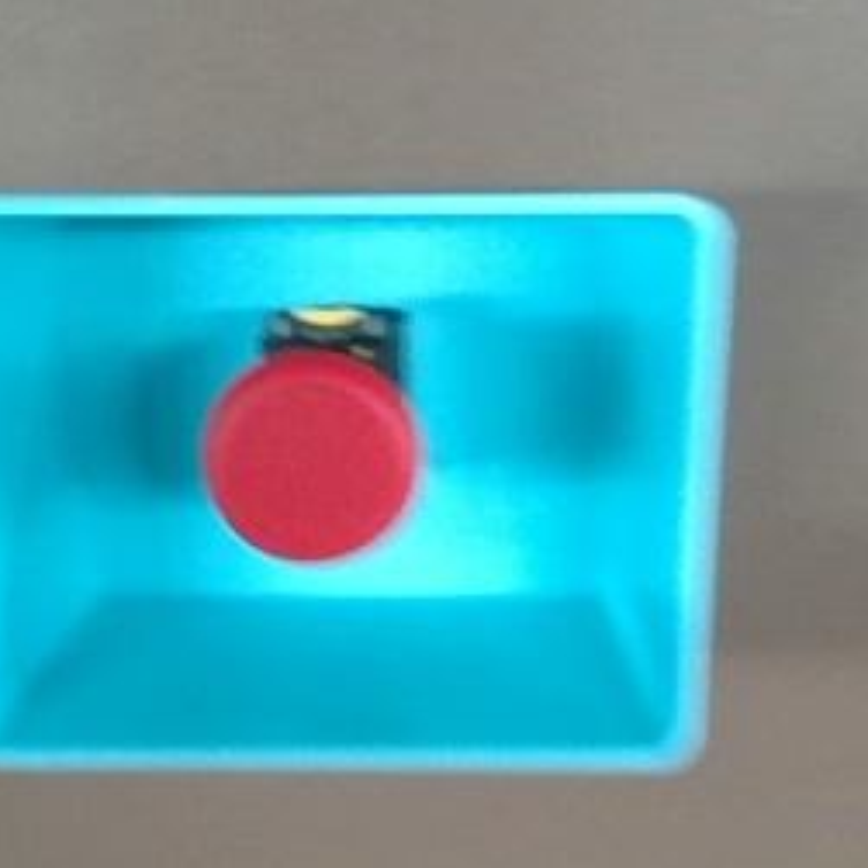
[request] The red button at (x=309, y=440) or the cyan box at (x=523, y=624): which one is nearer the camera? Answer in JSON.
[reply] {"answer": "red button"}
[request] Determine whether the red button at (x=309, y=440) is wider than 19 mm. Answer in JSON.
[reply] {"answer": true}
